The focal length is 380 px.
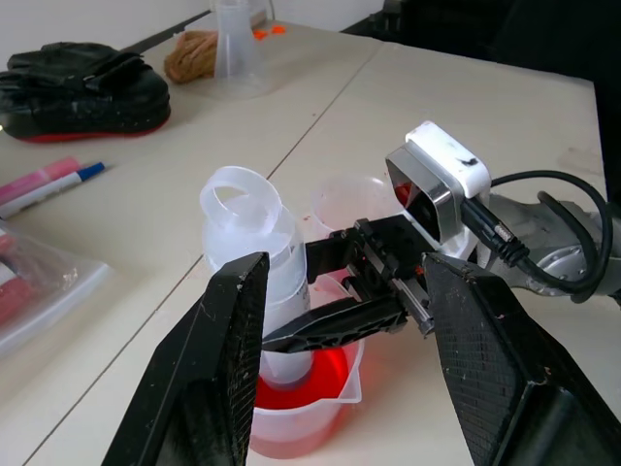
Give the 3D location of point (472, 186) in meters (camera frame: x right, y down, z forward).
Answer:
(0.071, -0.021, 0.165)

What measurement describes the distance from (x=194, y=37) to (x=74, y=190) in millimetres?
339

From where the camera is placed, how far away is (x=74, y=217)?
1.319 ft

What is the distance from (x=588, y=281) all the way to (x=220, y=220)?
212mm

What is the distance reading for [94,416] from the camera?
10.73 inches

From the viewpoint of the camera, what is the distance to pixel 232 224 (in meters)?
0.151

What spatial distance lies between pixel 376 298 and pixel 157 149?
403mm

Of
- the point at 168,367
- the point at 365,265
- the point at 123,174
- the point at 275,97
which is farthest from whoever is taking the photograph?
the point at 275,97

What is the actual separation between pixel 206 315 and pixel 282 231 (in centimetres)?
9.1

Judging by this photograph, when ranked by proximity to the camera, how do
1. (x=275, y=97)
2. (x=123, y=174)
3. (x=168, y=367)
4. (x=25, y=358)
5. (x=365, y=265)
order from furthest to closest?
(x=275, y=97), (x=123, y=174), (x=25, y=358), (x=365, y=265), (x=168, y=367)

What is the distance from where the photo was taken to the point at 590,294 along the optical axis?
23.0cm

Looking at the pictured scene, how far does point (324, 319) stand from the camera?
0.183m

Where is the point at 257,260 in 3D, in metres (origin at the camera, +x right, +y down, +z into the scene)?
(-0.013, 0.006, 0.096)

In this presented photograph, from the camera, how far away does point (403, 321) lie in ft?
0.670

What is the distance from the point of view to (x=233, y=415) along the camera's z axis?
6.7 cm

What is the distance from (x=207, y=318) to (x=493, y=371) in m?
0.051

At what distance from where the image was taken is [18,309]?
1.025 feet

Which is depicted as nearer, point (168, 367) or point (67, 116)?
point (168, 367)

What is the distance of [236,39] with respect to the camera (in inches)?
21.54

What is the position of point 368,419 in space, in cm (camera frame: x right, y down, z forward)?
(4.3, 13.4, 27.6)

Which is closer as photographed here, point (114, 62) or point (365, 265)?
point (365, 265)

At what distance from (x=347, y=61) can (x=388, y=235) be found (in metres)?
0.581

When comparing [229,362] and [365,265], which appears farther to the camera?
[365,265]
